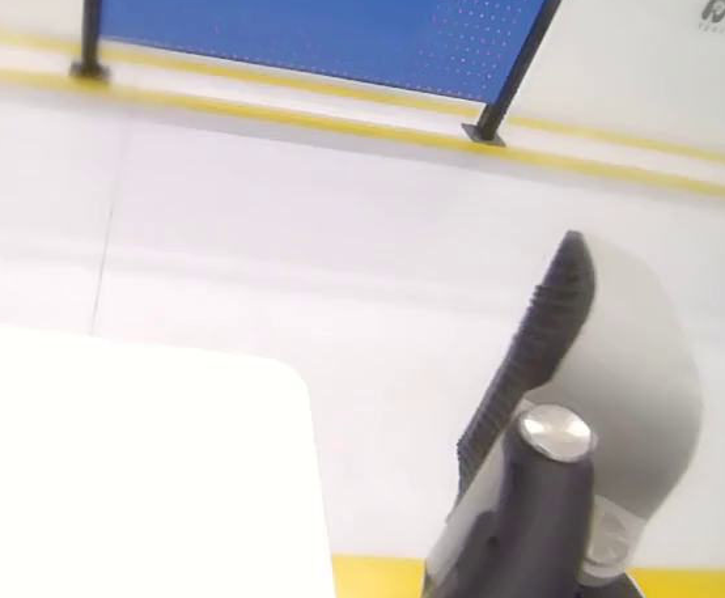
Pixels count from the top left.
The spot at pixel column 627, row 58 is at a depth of 8 ft.
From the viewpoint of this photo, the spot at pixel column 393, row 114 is 7 ft away.
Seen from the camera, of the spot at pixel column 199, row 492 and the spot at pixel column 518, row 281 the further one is the spot at pixel column 518, row 281.
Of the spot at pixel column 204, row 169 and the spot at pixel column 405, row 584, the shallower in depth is the spot at pixel column 405, row 584.
